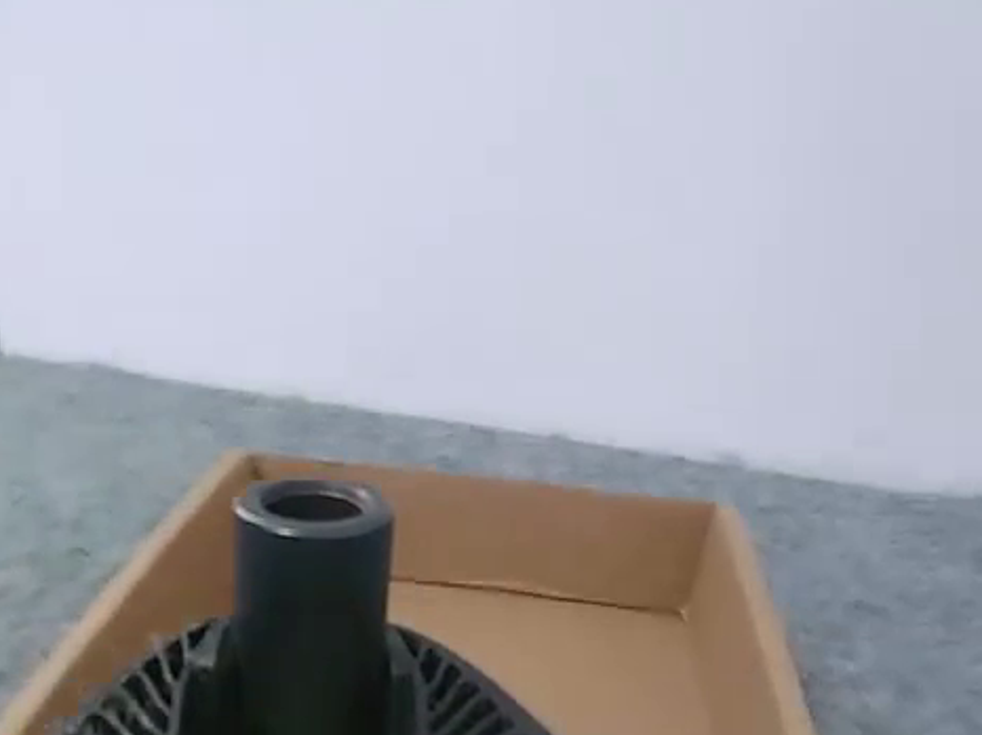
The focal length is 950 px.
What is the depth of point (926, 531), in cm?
35.5
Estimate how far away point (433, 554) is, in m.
0.303
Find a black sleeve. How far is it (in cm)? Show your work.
Location: (312, 628)
Edge pixels: (228, 641), (386, 641)
Size in pixels = 386 − 228 = 158 px
Actual size ≈ 1.9 cm
Depth = focal length × actual size / size in pixels = 950 × 1.9 / 158 = 11.4 cm
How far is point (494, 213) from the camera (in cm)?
39.4
